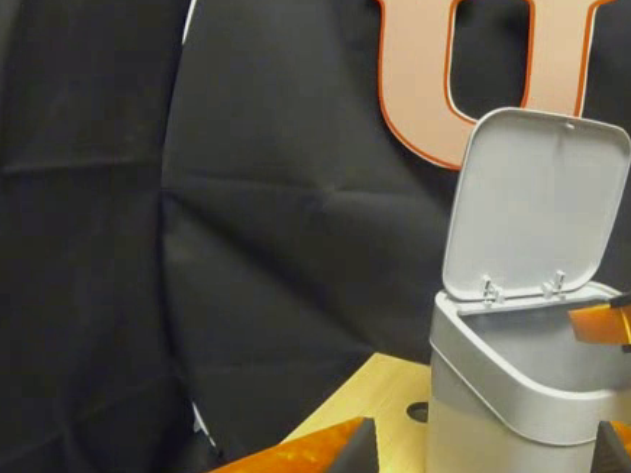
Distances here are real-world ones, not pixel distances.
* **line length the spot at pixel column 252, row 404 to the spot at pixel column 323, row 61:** 27.3 in
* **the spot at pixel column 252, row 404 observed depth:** 33.5 in
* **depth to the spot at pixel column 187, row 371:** 32.5 in
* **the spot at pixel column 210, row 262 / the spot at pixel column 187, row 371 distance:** 10.0 in
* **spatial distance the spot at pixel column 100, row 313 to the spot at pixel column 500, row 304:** 21.3 in
